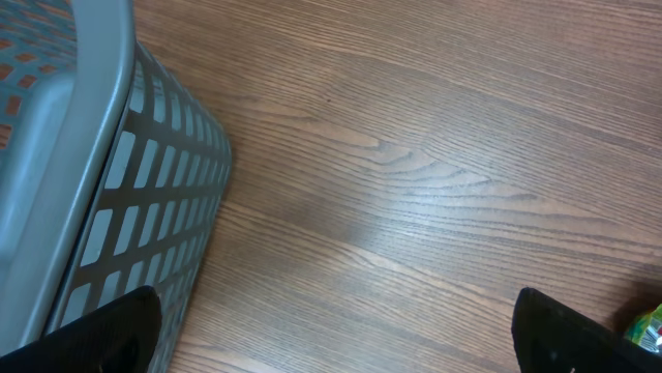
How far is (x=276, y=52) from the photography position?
1.289 ft

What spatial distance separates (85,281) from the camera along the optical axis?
0.522 ft

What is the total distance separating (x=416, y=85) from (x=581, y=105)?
0.189 meters

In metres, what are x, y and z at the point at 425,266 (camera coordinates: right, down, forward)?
(0.105, 0.089, 0.380)

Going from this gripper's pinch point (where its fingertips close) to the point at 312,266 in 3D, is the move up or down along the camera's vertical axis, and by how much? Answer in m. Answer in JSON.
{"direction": "down", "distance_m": 0.056}

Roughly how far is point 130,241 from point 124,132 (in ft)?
0.228

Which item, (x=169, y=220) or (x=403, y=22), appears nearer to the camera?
(x=169, y=220)

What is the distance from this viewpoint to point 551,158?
377mm

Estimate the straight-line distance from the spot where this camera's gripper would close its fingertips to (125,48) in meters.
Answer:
0.124

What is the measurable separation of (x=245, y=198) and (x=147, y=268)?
17.4 centimetres

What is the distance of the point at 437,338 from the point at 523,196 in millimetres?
188

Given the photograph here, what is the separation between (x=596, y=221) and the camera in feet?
1.226

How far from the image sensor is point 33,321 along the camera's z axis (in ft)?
0.422

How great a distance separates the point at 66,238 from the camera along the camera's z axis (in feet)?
0.429

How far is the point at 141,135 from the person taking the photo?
0.167 m

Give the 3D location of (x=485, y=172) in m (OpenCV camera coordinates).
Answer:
(0.173, -0.017, 0.380)

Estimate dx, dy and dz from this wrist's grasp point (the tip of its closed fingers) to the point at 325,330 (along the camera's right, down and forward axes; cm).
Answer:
(-0.8, 12.8, 28.7)

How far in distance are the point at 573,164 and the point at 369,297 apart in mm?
276

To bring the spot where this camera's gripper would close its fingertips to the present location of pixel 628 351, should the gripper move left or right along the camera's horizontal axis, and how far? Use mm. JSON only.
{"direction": "right", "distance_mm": 56}

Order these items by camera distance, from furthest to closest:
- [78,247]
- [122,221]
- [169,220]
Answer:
[169,220], [122,221], [78,247]

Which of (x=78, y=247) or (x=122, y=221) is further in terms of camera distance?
(x=122, y=221)

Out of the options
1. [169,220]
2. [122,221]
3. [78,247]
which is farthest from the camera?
[169,220]

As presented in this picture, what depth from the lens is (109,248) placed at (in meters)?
0.170

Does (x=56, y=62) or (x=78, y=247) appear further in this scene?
(x=56, y=62)

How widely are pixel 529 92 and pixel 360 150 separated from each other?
0.203m

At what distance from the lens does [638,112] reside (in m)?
0.375

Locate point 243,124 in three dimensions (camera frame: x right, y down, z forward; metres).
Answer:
(-0.104, -0.073, 0.392)
